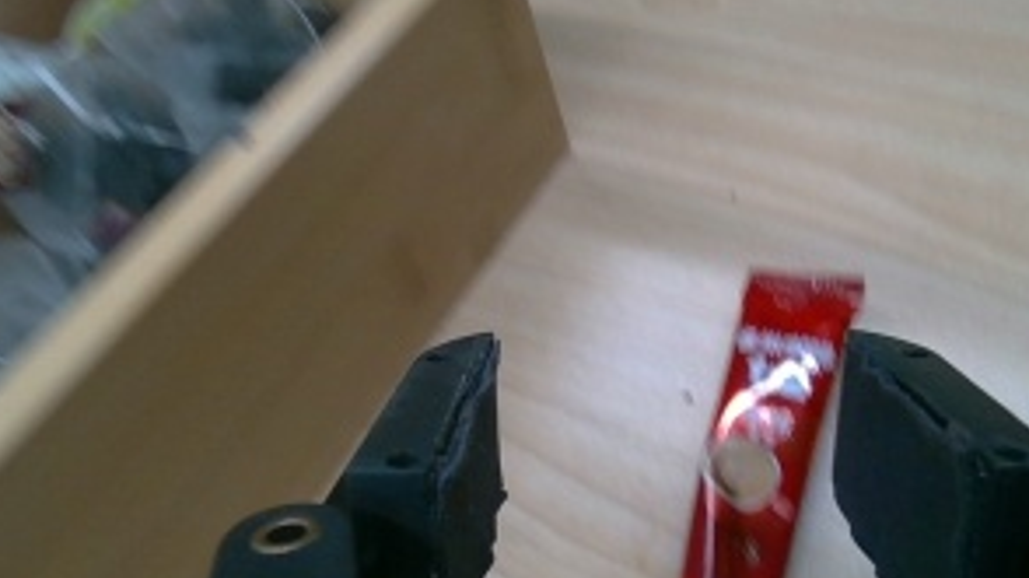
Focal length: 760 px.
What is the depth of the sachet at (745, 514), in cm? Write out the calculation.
True size ~ 2.0 cm
Edges: (699, 502), (793, 528)
Size in the image = sqrt((793 - 699)**2 + (528 - 502)**2) = 98 px
Depth = focal length * true size / size in the image = 760 * 2.0 / 98 = 15.5 cm
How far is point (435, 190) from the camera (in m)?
0.187
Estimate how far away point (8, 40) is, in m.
0.223
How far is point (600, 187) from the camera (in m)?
0.226
